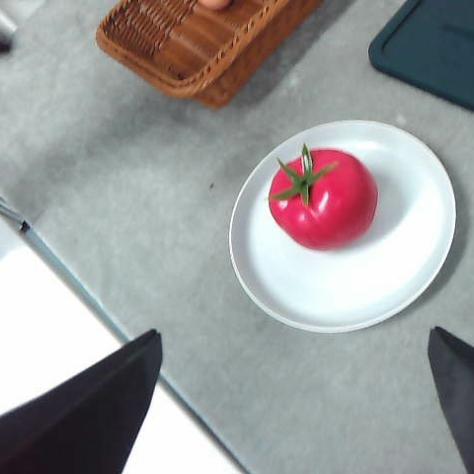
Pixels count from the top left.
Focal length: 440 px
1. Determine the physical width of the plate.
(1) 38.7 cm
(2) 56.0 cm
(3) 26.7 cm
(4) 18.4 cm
(4) 18.4 cm
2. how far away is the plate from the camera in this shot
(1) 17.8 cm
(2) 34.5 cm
(2) 34.5 cm
